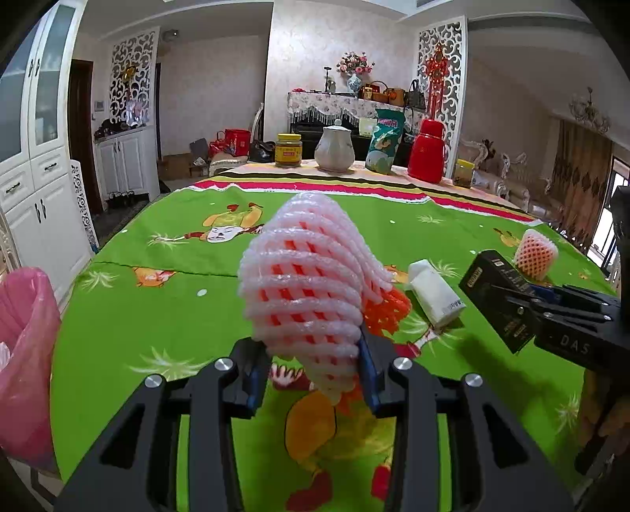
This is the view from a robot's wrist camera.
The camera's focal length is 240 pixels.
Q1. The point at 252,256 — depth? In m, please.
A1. 0.095

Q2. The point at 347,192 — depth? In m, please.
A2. 0.557

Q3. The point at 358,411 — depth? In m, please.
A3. 0.142

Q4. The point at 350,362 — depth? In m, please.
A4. 0.092

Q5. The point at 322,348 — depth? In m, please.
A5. 0.087

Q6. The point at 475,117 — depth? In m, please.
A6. 2.570

